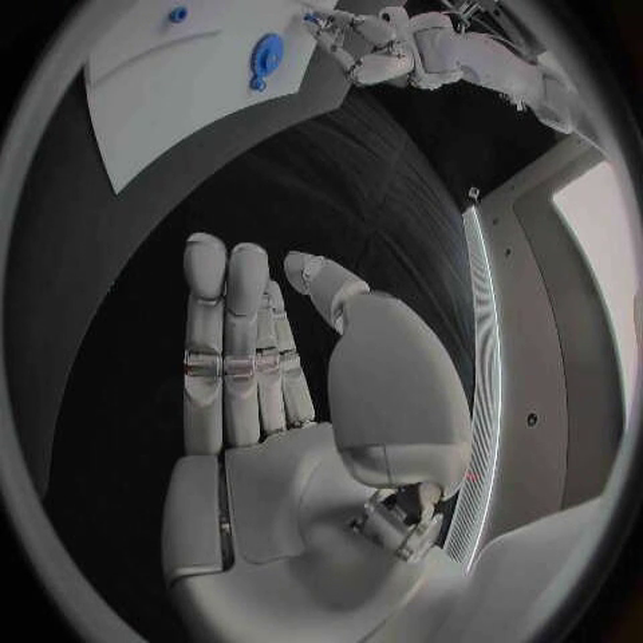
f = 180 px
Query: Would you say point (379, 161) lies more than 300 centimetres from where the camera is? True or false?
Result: false
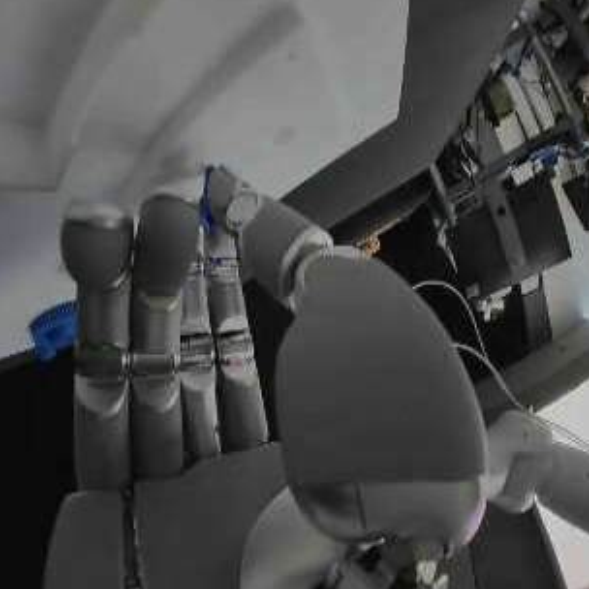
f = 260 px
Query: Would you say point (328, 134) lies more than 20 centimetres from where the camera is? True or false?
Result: false
